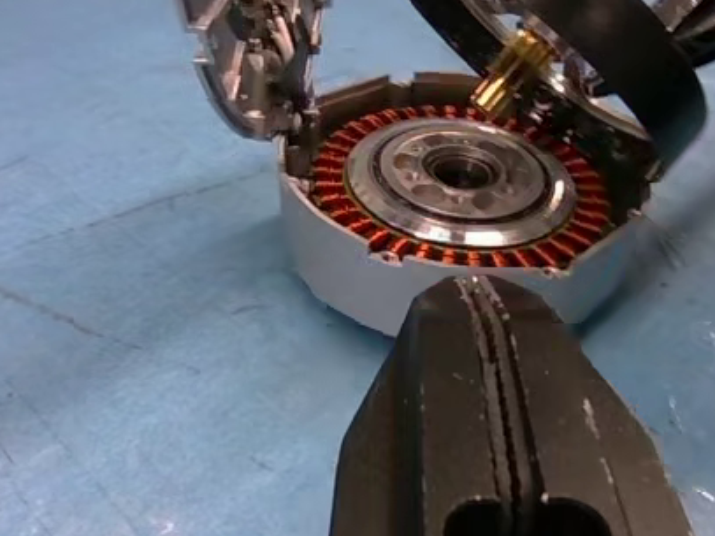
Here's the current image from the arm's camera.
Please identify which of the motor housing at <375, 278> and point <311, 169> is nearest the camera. The motor housing at <375, 278>.
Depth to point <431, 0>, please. 17.9 cm.
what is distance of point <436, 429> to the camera The camera is 6.5 cm from point <436, 429>.
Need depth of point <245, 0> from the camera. Close to 15.0 cm.
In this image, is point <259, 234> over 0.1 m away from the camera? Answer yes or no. yes
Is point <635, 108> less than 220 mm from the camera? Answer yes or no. yes
